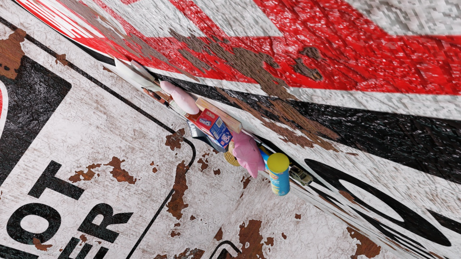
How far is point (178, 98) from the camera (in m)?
1.09
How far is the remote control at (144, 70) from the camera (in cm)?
121.0
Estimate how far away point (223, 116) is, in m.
1.04
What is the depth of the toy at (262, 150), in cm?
140.0
